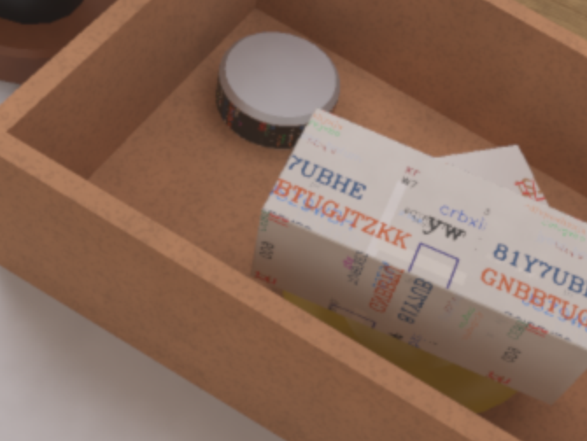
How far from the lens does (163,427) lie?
60.3 cm

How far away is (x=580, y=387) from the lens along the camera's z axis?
65.6 centimetres

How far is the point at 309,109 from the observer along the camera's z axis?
704 millimetres

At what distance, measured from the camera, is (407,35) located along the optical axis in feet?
2.404

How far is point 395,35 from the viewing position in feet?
2.425

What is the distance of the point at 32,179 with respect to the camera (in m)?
0.544

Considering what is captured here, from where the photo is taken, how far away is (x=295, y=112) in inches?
27.57
